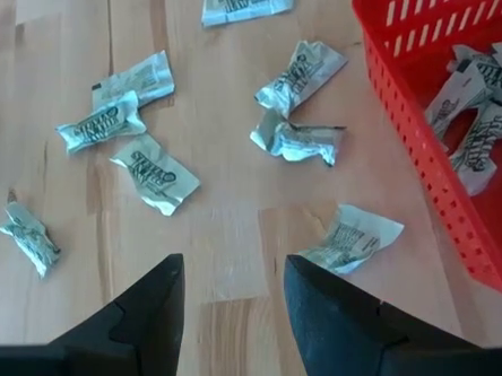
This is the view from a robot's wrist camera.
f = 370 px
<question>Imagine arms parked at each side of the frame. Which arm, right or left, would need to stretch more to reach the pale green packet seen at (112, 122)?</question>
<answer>Right</answer>
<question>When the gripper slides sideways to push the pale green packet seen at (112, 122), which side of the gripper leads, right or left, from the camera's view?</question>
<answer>Left</answer>
